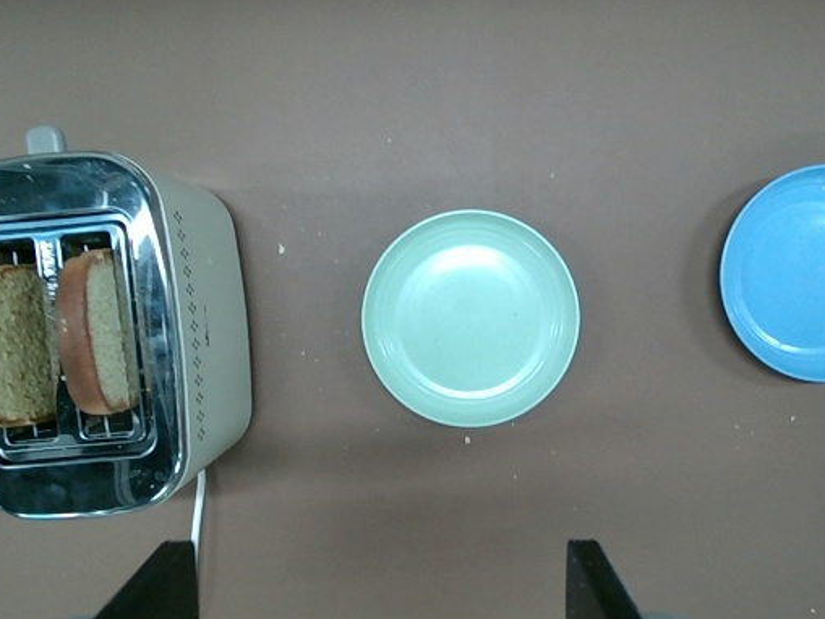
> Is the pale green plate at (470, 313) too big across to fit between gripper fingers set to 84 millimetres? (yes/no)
Yes
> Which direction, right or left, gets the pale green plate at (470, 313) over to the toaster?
Left
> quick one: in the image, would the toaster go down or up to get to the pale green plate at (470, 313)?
Down
